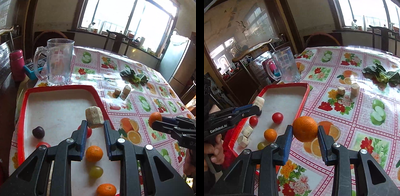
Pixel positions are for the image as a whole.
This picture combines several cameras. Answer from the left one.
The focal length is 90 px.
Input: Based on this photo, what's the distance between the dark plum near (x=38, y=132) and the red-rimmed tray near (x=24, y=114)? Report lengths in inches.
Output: Approx. 2.6 in.
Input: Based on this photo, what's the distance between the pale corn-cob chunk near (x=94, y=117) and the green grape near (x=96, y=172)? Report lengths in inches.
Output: Approx. 4.2 in.
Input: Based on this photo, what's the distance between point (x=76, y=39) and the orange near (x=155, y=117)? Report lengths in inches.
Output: Approx. 65.0 in.
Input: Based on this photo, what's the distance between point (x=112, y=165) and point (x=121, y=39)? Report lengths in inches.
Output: Approx. 63.0 in.
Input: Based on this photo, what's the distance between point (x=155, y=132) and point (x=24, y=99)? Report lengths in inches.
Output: Approx. 16.0 in.
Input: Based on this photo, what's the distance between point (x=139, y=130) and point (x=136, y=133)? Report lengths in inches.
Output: Approx. 0.8 in.
